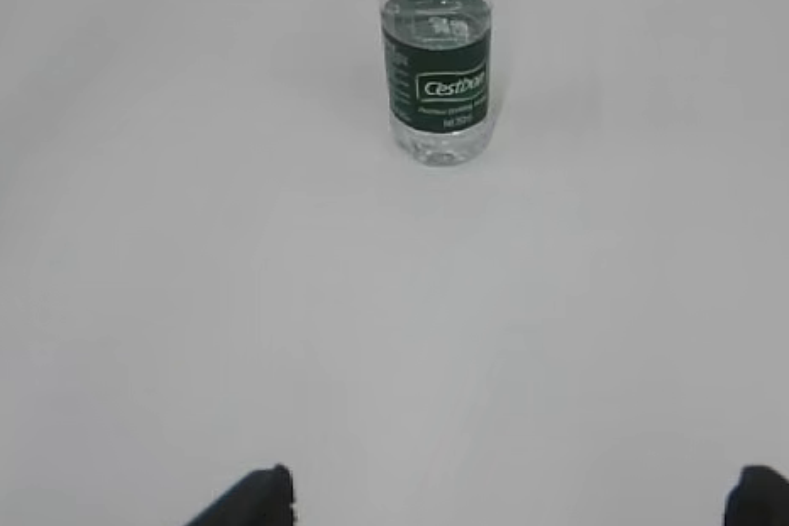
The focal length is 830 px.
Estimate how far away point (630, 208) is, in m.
0.474
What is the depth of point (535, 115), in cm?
52.1
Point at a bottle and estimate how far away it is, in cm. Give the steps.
Location: (437, 66)
Endpoints: (385, 59), (490, 52)
Size in pixels = √((490 - 385)² + (59 - 52)²) = 105 px
Real size ≈ 5.6 cm
Depth = focal length · real size / size in pixels = 830 · 5.6 / 105 = 44.3 cm
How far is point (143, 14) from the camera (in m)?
0.572
